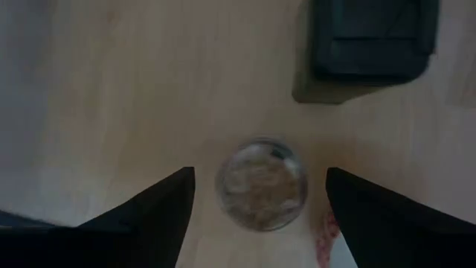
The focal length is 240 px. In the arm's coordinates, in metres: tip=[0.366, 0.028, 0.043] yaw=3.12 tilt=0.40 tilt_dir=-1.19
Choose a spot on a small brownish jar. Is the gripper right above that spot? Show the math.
Small brownish jar: pixel (262, 184)
Where the gripper would land: (267, 168)
Gap right in the picture ≈ -0.004 m
Gap up in the picture ≈ -0.010 m
Picture right, in the arm's axes = (cos(yaw), sin(yaw)) = (cos(3.12), sin(3.12)) = (-1.000, 0.022)
Picture up, in the arm's axes = (-sin(yaw), cos(yaw)) = (-0.022, -1.000)
Move = gap right * picture right + gap up * picture up = -0.004 * (-1.000, 0.022) + (-0.010) * (-0.022, -1.000) = (0.004, 0.010) m
Target = tip + move = (0.366, 0.028) + (0.004, 0.010) = (0.370, 0.038) m
Length of the move = sqrt(0.004^2 + 0.010^2) = 0.011 m
Lined up (within 0.02 m)? 0.011 < 0.02, so yes
